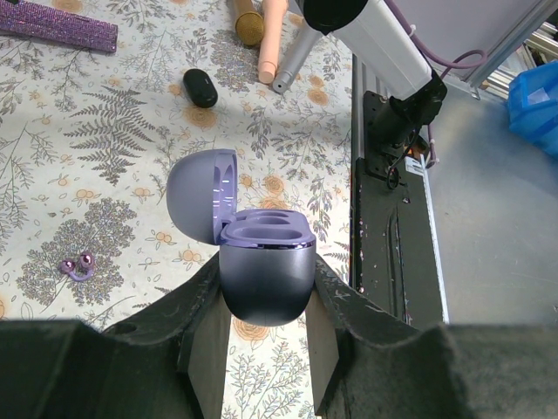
Check: point (263, 377) nearer than 20 in to camera? Write 1 for yes and 0 for no. 1
Check: point (352, 284) nearer than 10 in to camera? Write 1 for yes and 0 for no. 0
Check: point (437, 171) nearer than 20 in to camera? Write 1 for yes and 0 for no. 0
Check: point (455, 257) nearer than 40 in to camera? Write 1 for yes and 0 for no. 1
Check: point (540, 274) nearer than 15 in to camera? Write 1 for yes and 0 for no. 0
Check: point (493, 77) nearer than 60 in to camera? Write 1 for yes and 0 for no. 1
Let me know the depth of point (264, 121). Tell me briefly. 22.1 in.
